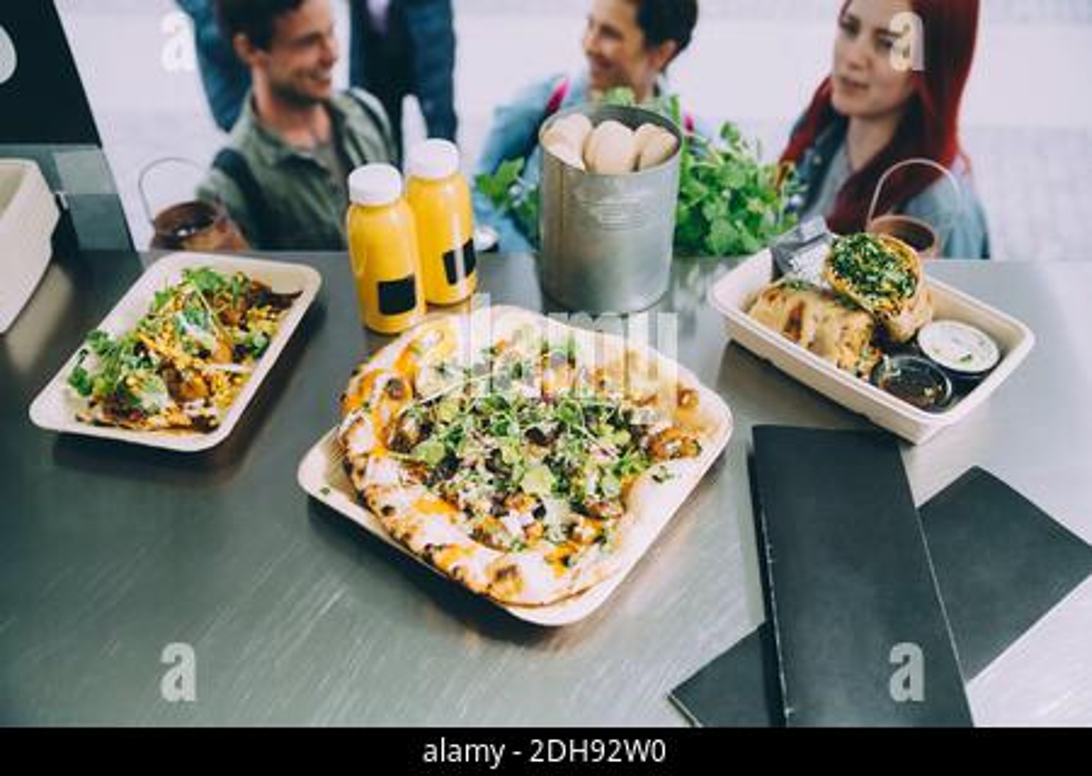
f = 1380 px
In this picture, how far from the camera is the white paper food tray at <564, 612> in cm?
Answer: 85 cm.
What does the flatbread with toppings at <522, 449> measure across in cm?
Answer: 25 cm.
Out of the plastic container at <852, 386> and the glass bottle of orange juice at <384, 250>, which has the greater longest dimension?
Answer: The plastic container.
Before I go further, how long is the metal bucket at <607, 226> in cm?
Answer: 15 cm.
